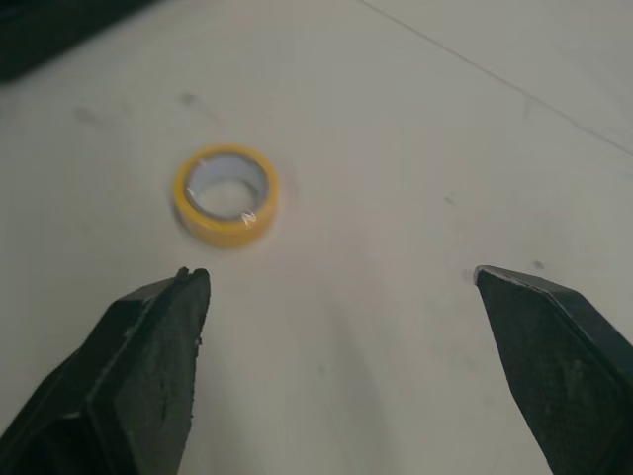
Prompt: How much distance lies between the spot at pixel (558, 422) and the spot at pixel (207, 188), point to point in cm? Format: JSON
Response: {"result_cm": 16.0}

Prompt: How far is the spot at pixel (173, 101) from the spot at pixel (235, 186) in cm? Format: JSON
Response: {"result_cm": 6.1}

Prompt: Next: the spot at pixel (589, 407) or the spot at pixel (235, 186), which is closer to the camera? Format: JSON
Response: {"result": "spot at pixel (589, 407)"}

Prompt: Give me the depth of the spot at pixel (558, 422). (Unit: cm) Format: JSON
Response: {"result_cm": 6.8}

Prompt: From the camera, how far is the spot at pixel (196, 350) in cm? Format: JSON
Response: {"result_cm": 8.9}

